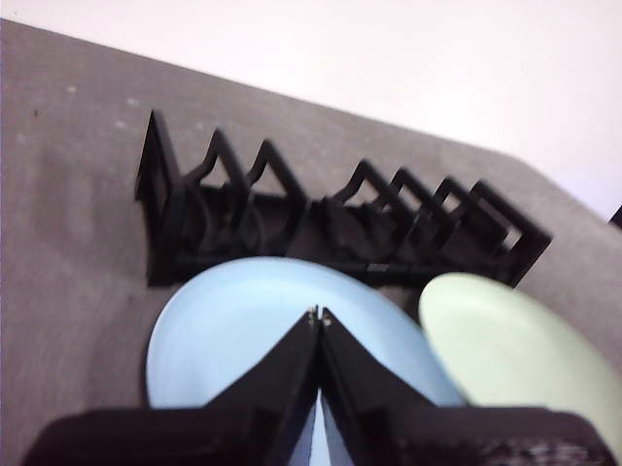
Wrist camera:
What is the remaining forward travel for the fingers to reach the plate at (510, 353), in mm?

238 millimetres

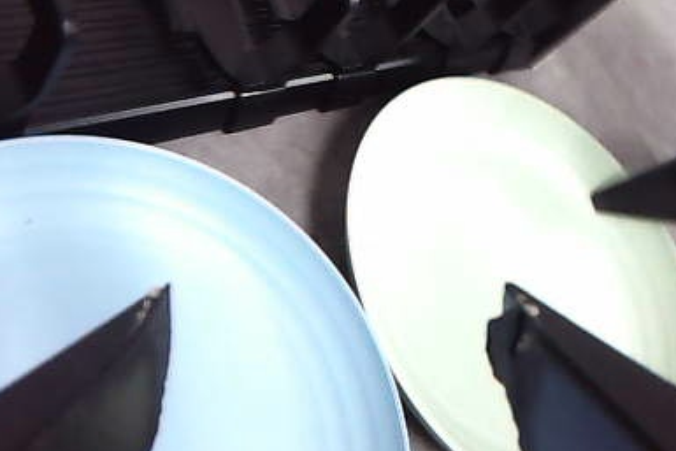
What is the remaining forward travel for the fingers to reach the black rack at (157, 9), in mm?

233 millimetres

